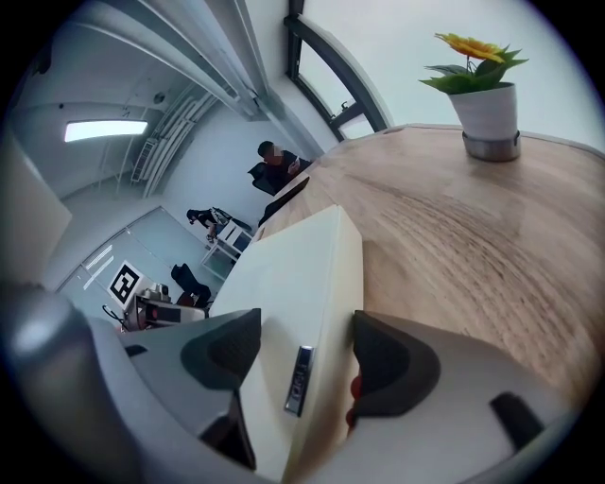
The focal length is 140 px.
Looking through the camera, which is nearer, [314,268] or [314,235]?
[314,268]

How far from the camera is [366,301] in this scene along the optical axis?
0.133m

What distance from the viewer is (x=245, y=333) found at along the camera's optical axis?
70 millimetres

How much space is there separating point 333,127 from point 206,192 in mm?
2863

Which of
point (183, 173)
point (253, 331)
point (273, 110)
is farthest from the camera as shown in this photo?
point (183, 173)

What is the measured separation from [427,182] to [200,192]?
147.21 inches

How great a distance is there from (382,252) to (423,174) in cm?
16.6

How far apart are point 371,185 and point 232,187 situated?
322.5cm

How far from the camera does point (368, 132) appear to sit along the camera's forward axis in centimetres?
110.7

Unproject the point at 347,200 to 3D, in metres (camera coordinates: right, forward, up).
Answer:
(0.089, 0.295, 0.087)

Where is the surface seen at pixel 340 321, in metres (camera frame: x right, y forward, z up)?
(0.023, 0.086, -0.053)

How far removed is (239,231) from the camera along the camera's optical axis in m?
2.035

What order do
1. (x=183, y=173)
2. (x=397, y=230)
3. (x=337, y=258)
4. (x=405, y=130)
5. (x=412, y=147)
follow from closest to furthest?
1. (x=337, y=258)
2. (x=397, y=230)
3. (x=412, y=147)
4. (x=405, y=130)
5. (x=183, y=173)

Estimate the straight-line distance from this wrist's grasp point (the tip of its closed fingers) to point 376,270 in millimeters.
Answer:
96

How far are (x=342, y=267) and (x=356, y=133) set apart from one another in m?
1.755

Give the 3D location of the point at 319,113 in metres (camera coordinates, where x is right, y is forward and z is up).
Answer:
(0.176, 1.442, 1.597)

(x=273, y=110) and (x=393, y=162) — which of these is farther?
(x=273, y=110)

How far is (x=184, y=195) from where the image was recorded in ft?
8.750

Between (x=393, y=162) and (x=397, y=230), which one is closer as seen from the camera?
(x=397, y=230)

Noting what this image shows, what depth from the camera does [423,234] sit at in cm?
13.2

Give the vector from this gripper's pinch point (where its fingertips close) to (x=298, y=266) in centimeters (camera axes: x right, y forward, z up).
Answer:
(0.1, 1.3, 3.2)

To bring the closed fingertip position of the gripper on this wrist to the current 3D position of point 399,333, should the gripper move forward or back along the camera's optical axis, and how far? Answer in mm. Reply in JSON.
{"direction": "back", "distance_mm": 54}

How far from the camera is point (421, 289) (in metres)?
0.102

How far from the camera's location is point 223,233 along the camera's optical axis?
1800 millimetres

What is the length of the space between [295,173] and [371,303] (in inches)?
59.98

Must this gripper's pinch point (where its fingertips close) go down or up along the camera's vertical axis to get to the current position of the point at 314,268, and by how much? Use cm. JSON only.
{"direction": "up", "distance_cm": 3.2}

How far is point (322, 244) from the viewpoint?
0.388 ft
